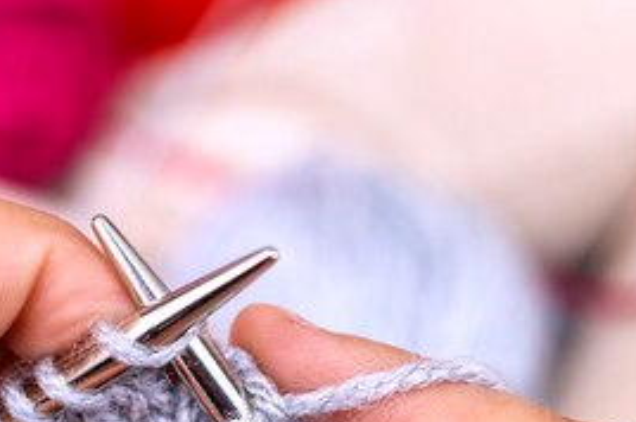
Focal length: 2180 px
From where this photo was taken, how far away is the yarn ball at <385, 283>? -> ~47.4 cm.
